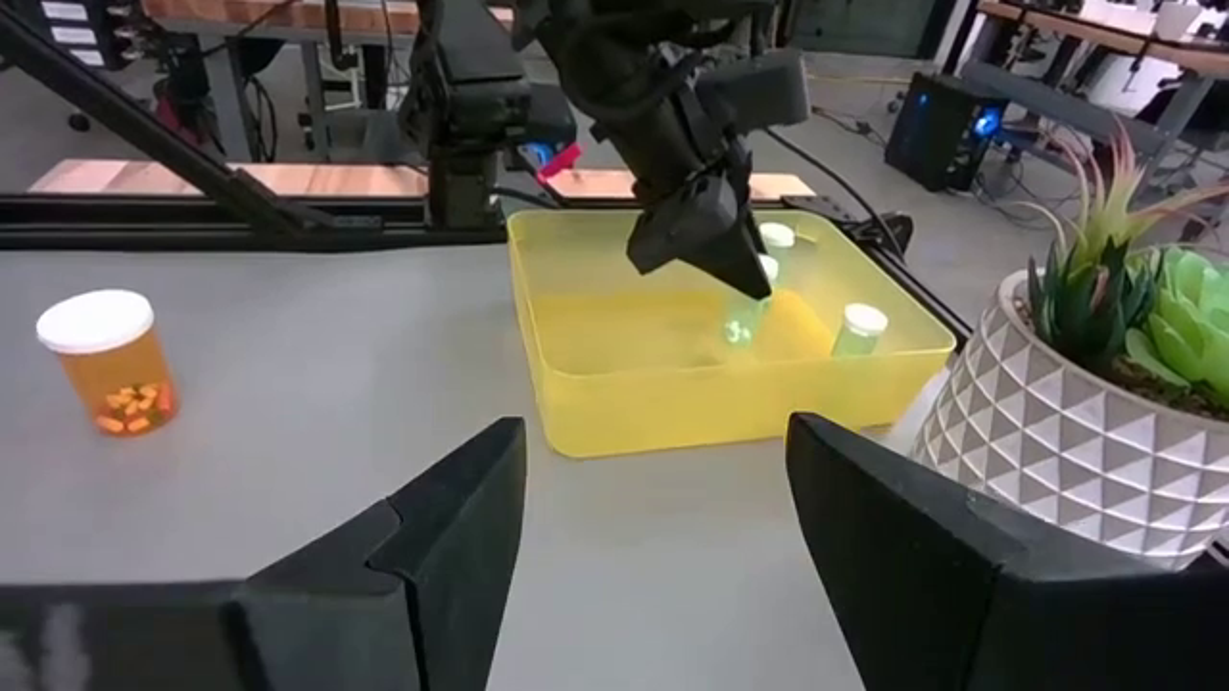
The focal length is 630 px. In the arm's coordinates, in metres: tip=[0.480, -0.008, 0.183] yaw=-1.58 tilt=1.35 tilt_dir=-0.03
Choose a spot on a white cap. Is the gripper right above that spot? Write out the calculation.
White cap: at (100, 319)
Spot straight below the gripper: below the image
Offset right in the image: about -0.252 m
Offset up in the image: about 0.176 m
Image right, in the arm's axes = (cos(yaw), sin(yaw)) = (cos(-1.58), sin(-1.58)) = (-0.009, -1.000)
Image up, in the arm's axes = (-sin(yaw), cos(yaw)) = (1.000, -0.009)
Move = offset right * image right + offset up * image up = -0.252 * (-0.009, -1.000) + 0.176 * (1.000, -0.009) = (0.178, 0.250) m
New position = tip + move = (0.480, -0.008) + (0.178, 0.250) = (0.658, 0.242) m
Distance to move = sqrt(0.178^2 + 0.250^2) = 0.307 m
Lined up (within 0.02 m)? 0.307 >= 0.02, so no
